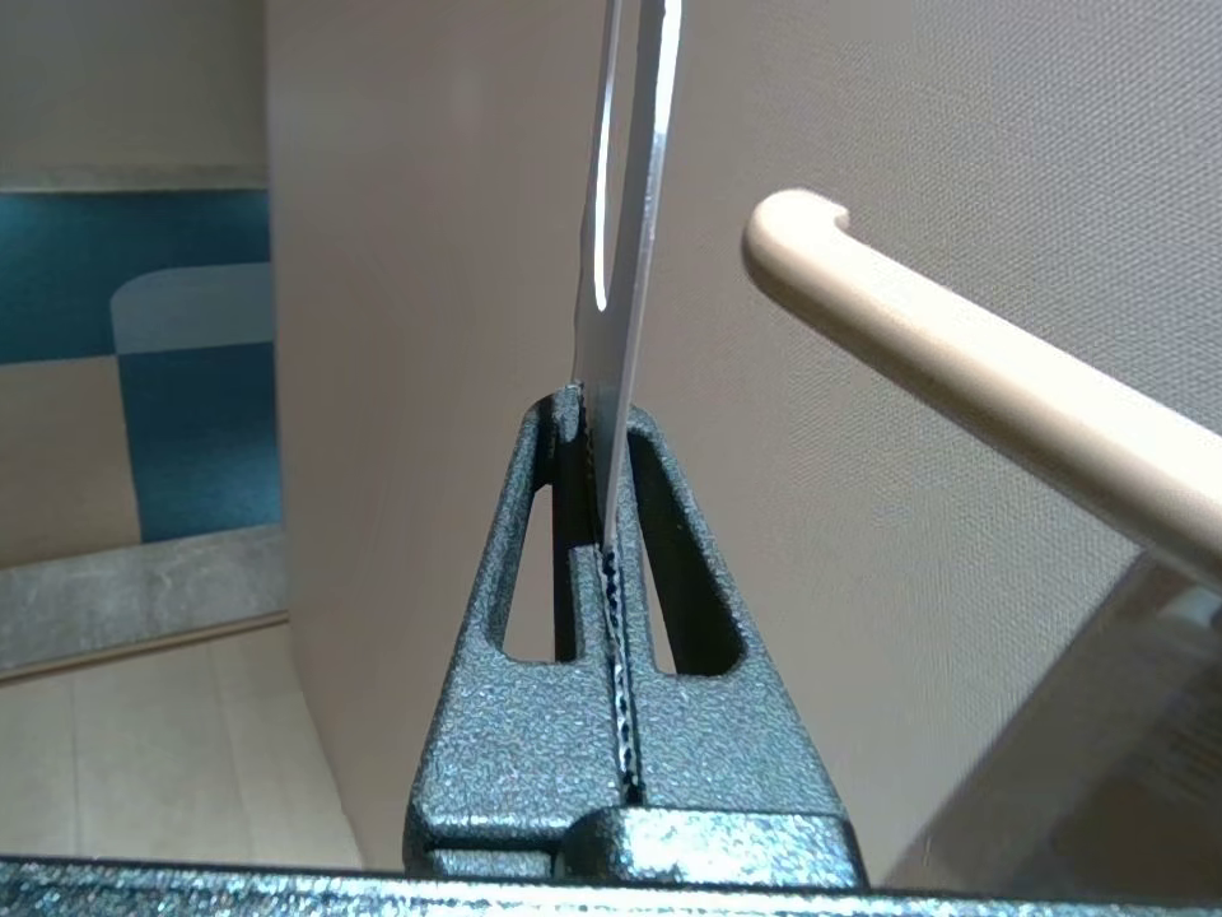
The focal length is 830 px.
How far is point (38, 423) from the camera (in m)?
1.67
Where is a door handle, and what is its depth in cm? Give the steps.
Location: (1025, 408)
Edges: (1013, 461), (1074, 357)
Size in the image = sqrt((1074 - 1013)^2 + (461 - 357)^2) = 121 px
Real size ≈ 1.8 cm
Depth = focal length * real size / size in the image = 830 * 1.8 / 121 = 12.3 cm
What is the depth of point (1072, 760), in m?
0.19
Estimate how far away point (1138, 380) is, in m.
0.18
